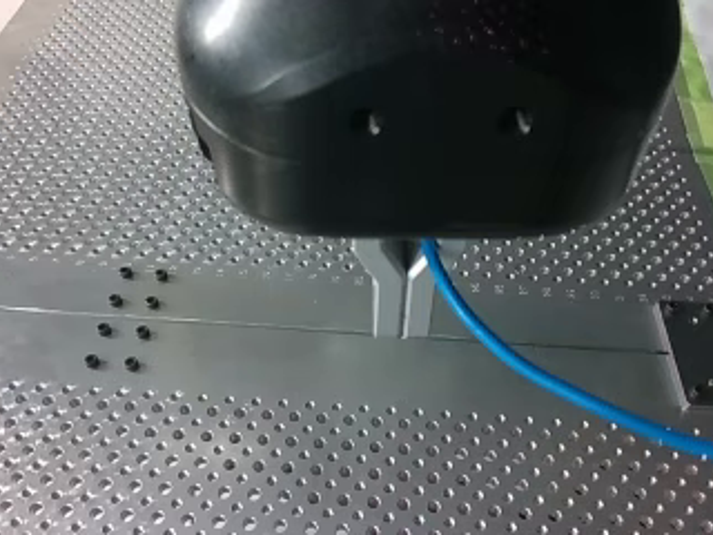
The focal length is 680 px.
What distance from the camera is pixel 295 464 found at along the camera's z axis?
46.3 centimetres

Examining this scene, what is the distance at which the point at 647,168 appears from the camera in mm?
688

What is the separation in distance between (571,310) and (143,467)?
35.3cm

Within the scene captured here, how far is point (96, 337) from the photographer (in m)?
0.53

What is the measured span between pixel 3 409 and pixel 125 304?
0.387ft

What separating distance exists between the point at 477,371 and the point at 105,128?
45.8cm

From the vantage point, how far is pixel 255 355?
522mm

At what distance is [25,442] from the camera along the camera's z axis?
46.9 cm

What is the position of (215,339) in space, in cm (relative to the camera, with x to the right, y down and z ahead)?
(-11.1, 5.7, 53.1)

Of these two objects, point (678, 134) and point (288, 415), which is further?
point (678, 134)

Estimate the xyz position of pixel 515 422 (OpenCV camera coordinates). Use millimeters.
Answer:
(116, 113, 490)

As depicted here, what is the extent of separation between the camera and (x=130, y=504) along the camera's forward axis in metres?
0.44

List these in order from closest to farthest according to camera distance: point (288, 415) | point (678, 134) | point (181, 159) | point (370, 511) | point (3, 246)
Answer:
point (370, 511), point (288, 415), point (3, 246), point (181, 159), point (678, 134)

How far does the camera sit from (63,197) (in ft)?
2.09

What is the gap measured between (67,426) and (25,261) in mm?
173

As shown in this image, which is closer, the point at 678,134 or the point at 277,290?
the point at 277,290

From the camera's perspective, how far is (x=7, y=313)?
0.54m
